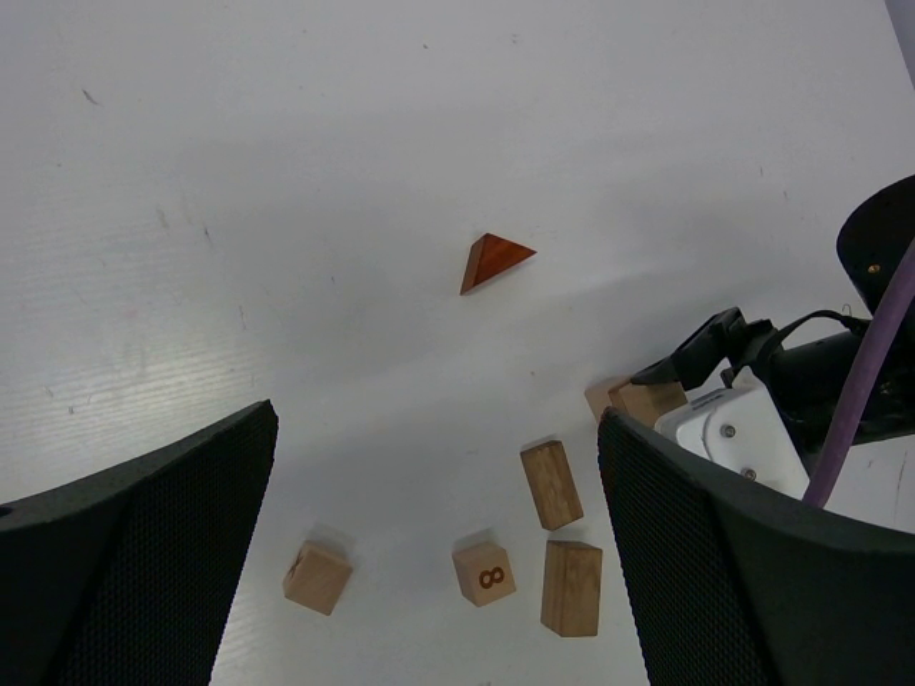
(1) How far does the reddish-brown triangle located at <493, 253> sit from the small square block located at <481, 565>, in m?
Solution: 0.21 meters
